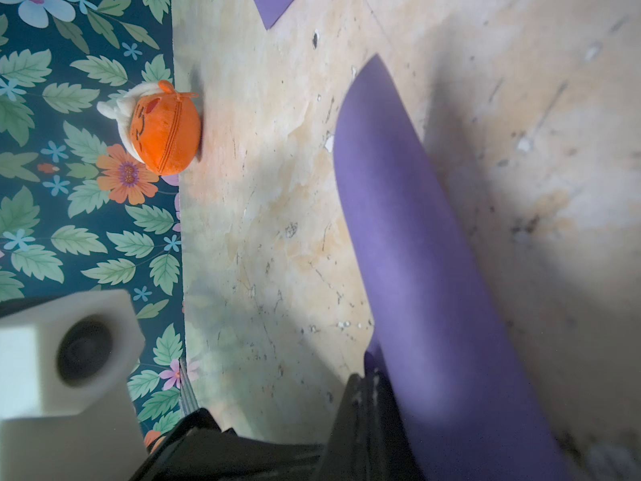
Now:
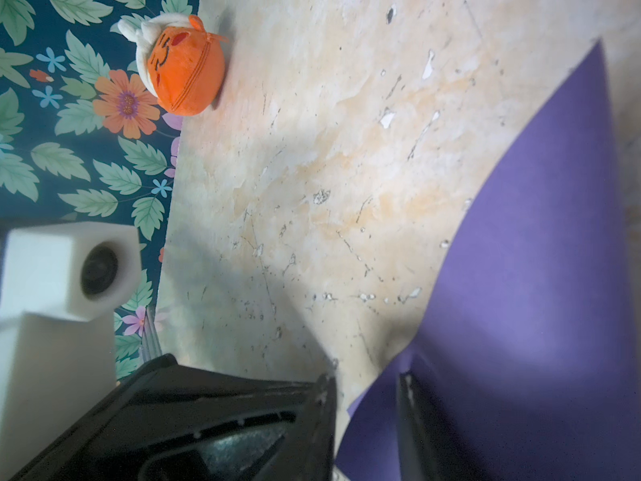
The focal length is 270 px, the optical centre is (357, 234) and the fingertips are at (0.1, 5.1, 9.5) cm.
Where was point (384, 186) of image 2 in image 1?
[338, 210]
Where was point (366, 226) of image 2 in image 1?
[330, 253]
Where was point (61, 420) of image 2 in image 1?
out of view
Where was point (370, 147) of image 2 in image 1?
[321, 174]
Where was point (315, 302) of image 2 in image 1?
[303, 335]
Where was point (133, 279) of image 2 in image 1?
[133, 347]
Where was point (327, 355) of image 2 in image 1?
[321, 388]
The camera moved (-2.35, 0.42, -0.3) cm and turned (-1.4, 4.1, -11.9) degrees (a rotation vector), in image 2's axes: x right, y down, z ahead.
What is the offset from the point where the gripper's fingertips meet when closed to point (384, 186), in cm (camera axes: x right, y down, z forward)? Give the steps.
Match in image 1: (338, 210)
Lens distortion: small
Corrected for the turn = (338, 210) rotated by (1.4, -4.1, 11.9) degrees = (325, 198)
Shift in x = 325 - 384 = -59 px
Pixels from centre = 325 - 357 = -32 px
Depth = (focal length * move right - pixels from centre * move ahead) / shift = (270 * (-2.35) - (-32) * (-0.3)) / (-59) = (-634.5 - 9.6) / (-59) = -644.1 / (-59) = 10.9 cm
Right of the camera = (x - centre x) * depth / focal length = (384 - 357) * 10.9 / 270 = 1.1 cm
Down from the camera = (y - centre y) * depth / focal length = (186 - 234) * 10.9 / 270 = -1.9 cm
From the fingertips = (right, down, depth) - fingertips = (1.1, -1.9, 10.9) - (0.1, 5.1, 9.5) = (1.0, -7.0, 1.4) cm
If I closed now, would that point be between the fingertips? no
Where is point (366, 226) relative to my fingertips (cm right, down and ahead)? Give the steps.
Match in image 1: (330, 253)
Lens distortion: small
Corrected for the turn = (330, 253) rotated by (1.4, -4.1, 11.9) degrees = (308, 239)
Shift in x = 308 - 366 = -58 px
Pixels from centre = 308 - 357 = -49 px
Depth = (focal length * move right - pixels from centre * move ahead) / shift = (270 * (-2.35) - (-49) * (-0.3)) / (-58) = (-634.5 - 14.7) / (-58) = -649.2 / (-58) = 11.2 cm
Right of the camera = (x - centre x) * depth / focal length = (366 - 357) * 11.2 / 270 = 0.4 cm
Down from the camera = (y - centre y) * depth / focal length = (226 - 234) * 11.2 / 270 = -0.3 cm
From the fingertips = (right, down, depth) - fingertips = (0.4, -0.3, 11.2) - (0.1, 5.1, 9.5) = (0.3, -5.4, 1.7) cm
If I closed now, would that point be between the fingertips? no
